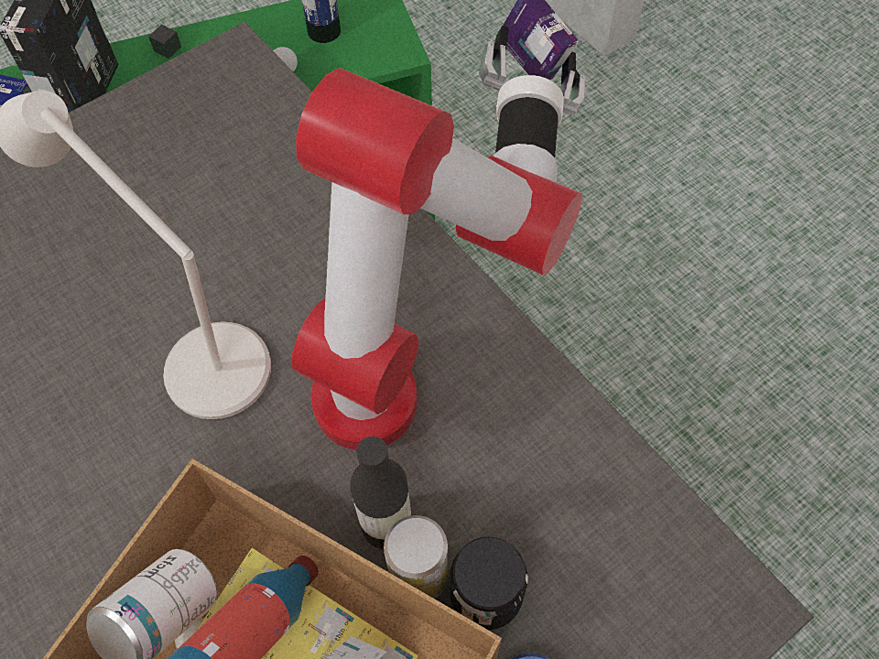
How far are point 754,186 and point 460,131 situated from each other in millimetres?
770

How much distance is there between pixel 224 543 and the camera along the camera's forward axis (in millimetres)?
1074

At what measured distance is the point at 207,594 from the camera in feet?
3.056

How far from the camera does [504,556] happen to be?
97.1 centimetres

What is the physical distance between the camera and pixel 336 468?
1.121 meters

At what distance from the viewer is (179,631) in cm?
90.8

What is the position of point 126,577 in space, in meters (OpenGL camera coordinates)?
(-0.331, -0.263, -0.977)

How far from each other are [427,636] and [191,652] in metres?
0.285

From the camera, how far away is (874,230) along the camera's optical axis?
2.273m

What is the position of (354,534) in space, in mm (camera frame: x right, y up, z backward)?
(-99, -241, -1080)

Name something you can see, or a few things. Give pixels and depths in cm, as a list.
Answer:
- can (417, 554): 94.5 cm
- box (538, 37): 113.0 cm

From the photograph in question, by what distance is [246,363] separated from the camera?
117.2cm

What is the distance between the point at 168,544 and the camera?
1033mm

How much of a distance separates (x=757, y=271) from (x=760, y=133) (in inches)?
17.29

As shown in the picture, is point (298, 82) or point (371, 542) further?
point (298, 82)

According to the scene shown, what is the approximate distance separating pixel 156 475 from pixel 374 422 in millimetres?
273

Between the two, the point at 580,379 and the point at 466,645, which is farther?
the point at 580,379

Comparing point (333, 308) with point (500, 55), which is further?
point (500, 55)
